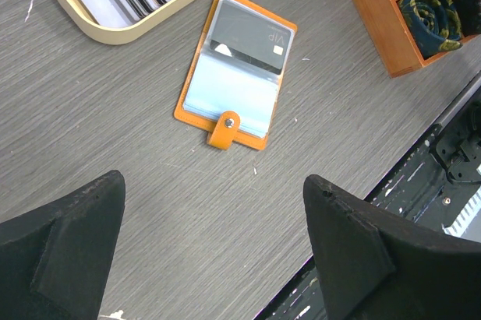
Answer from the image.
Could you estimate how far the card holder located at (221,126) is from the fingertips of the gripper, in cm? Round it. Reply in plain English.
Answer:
The gap from the gripper tips to the card holder located at (221,126) is around 19 cm.
